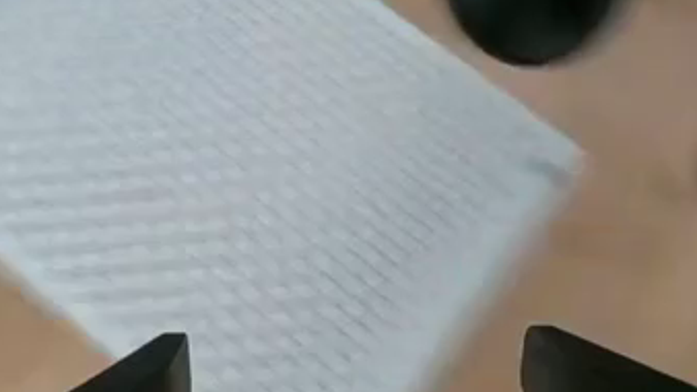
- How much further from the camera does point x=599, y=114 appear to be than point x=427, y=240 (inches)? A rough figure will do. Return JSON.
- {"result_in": 8}
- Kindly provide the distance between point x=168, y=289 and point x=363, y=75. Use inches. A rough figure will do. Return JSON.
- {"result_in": 6}
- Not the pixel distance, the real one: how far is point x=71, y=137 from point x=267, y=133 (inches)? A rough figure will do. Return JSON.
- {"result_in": 4}
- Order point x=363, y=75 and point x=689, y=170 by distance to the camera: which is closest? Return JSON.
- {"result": "point x=363, y=75"}
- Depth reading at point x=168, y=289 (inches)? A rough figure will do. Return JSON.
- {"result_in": 11}
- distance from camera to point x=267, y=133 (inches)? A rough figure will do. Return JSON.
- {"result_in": 12}
